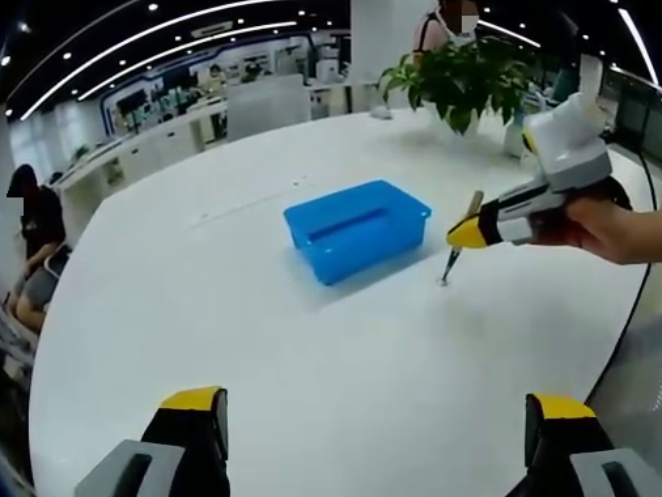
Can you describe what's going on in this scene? A large white table in an office-like room holds a blue plastic bin and a leafy green plant. On the right, a hand holds a white, grey and yellow gripper device that has hold of a slender tool touching the tabletop. Other people and desks can be seen in the background under long ceiling lights.
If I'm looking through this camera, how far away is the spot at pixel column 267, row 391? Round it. 0.24m
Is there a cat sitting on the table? No, there is no cat on the table.
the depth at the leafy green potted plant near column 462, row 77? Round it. 0.48m
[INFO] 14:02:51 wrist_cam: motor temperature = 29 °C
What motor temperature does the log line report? The log line reports a motor temperature of 29 °C.
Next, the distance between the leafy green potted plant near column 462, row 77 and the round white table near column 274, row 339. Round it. 0.63m
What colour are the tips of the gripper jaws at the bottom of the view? Yellow and black
